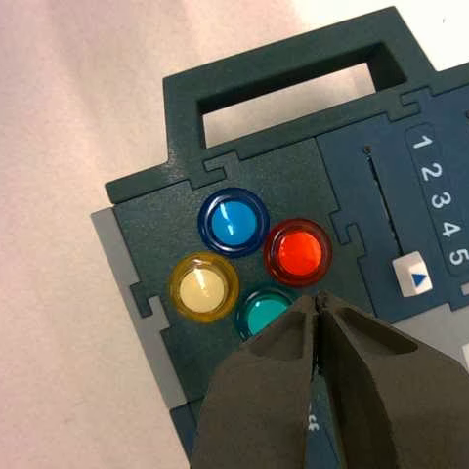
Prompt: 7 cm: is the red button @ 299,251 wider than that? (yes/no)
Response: No

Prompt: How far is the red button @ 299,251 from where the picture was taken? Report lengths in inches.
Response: 8 in

